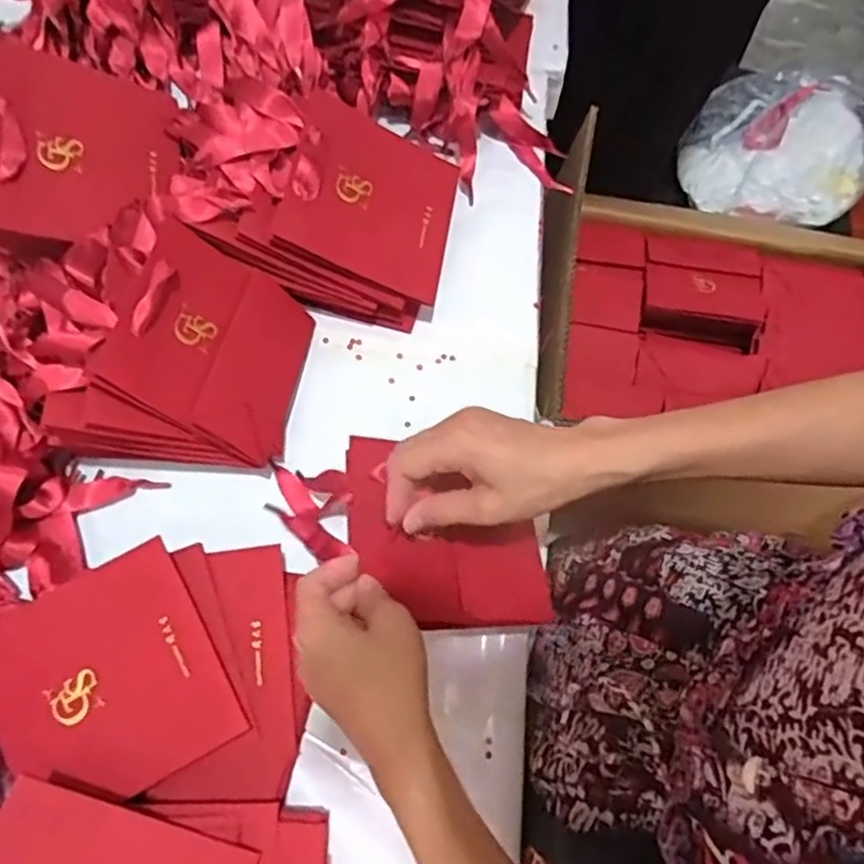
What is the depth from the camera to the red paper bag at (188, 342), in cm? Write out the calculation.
Edge pixels: (122, 298), (291, 403)
Real size across the view ≈ 14.8 cm
Size in the image = √((291 − 122)² + (403 − 298)²) = 199 px
Focal length ≈ 690 px
Depth = focal length × real size ÷ size in the image = 690 × 14.8 ÷ 199 = 51.3 cm
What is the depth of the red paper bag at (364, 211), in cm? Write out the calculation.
Edge pixels: (274, 208), (439, 279)
Real size across the view ≈ 14.3 cm
Size in the image = √((439 − 274)² + (279 − 208)²) = 180 px
Depth = focal length × real size ÷ size in the image = 690 × 14.3 ÷ 180 = 54.8 cm
